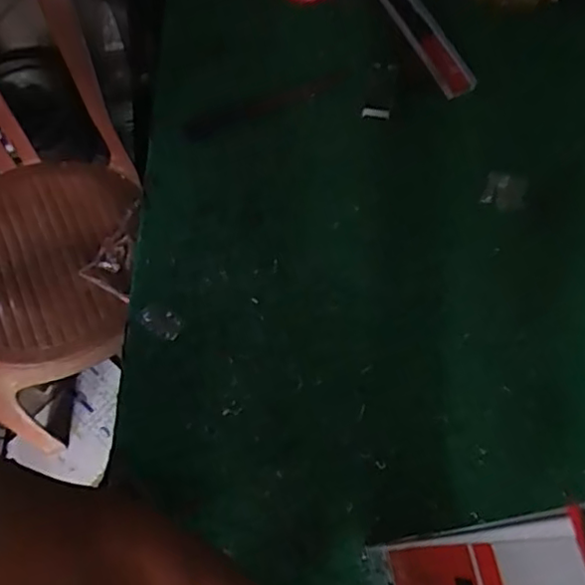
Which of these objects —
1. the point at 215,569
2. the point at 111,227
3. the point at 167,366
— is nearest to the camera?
the point at 215,569

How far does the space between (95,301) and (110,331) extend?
54mm

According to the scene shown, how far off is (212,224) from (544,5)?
56.4 cm

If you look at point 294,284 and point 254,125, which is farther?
point 254,125

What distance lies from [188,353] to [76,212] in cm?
44.2

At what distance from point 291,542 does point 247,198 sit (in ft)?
1.312

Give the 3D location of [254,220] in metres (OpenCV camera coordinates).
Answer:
(-0.046, -0.087, 0.746)

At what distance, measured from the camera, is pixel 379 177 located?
0.743 metres

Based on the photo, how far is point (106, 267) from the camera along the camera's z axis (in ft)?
3.146

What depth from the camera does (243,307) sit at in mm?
700

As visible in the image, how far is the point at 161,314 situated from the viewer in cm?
69.6

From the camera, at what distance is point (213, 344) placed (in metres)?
0.682

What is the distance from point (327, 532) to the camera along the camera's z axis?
0.604 m

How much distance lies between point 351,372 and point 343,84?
1.273 ft

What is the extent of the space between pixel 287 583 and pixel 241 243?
0.379 m

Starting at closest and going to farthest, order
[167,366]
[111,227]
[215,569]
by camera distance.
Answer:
[215,569] < [167,366] < [111,227]

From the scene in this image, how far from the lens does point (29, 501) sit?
315mm

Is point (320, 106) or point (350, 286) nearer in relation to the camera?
point (350, 286)

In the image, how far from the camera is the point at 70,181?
1.018 metres

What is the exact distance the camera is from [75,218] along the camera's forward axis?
3.284 ft

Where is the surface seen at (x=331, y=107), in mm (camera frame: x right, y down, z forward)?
(51, -239, 796)

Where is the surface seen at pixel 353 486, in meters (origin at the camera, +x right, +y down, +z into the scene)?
(0.063, 0.199, 0.619)

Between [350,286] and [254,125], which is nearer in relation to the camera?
[350,286]
